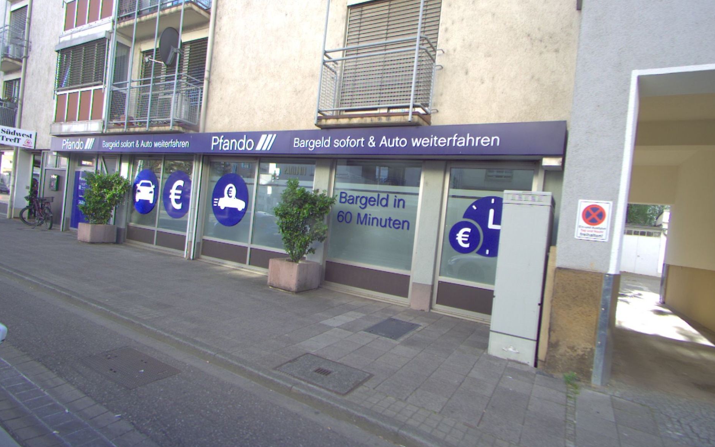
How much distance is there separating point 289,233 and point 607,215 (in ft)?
15.4

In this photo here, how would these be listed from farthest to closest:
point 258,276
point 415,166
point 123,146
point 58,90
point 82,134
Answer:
point 58,90 > point 82,134 > point 123,146 > point 258,276 > point 415,166

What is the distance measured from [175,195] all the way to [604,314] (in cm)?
954

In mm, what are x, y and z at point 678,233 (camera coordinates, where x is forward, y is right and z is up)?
(10837, 9314, -273)

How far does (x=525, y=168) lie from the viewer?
5.63m

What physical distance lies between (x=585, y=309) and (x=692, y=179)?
9250 mm

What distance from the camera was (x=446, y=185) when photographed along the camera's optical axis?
6.22 m

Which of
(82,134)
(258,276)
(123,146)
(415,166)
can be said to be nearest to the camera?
(415,166)

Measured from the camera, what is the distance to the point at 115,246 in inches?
408

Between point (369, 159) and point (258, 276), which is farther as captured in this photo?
point (258, 276)

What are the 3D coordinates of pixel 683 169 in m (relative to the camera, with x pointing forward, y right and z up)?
(11.14, 9.66, 1.55)

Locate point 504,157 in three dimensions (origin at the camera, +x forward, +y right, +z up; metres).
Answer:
(5.66, 2.21, 0.95)

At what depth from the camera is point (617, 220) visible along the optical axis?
3.82 meters

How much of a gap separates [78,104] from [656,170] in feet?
58.2

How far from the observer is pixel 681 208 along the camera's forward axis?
10781 millimetres

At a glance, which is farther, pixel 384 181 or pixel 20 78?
pixel 20 78

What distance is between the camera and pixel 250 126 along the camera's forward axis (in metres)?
8.47

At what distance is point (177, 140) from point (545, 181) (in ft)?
25.8

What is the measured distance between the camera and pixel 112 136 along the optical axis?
34.4ft

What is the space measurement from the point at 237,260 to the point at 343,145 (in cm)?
378

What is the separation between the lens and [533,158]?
541 centimetres

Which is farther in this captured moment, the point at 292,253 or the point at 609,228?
the point at 292,253

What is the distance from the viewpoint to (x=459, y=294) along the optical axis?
599 cm
